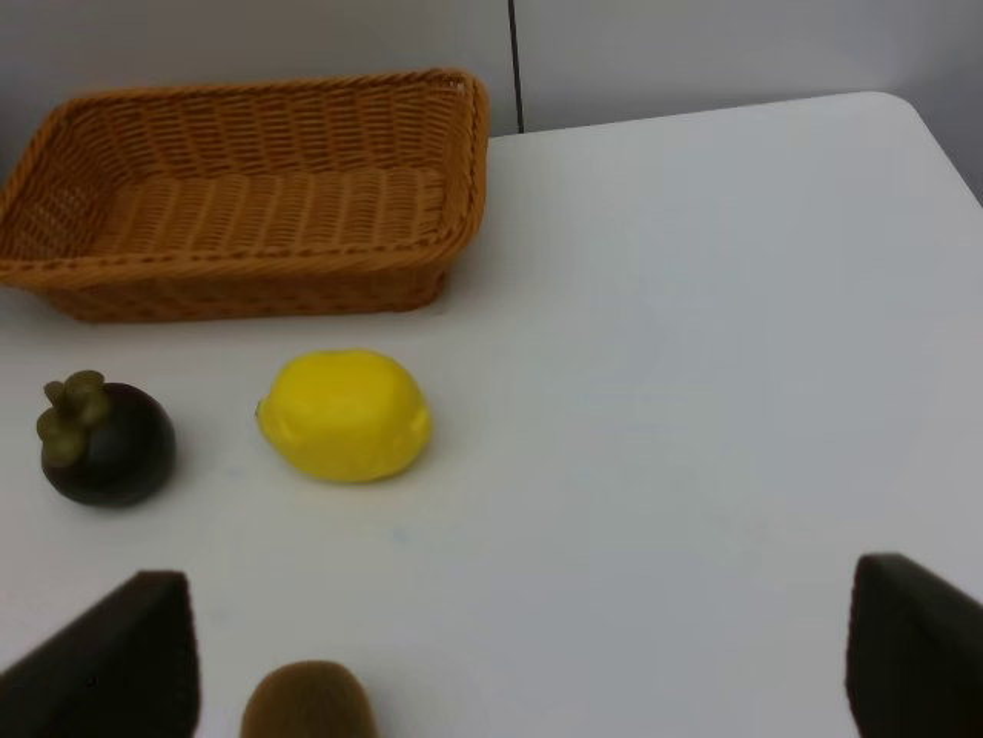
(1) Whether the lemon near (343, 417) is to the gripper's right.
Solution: nope
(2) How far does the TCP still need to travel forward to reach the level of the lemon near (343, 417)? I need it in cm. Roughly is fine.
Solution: 30
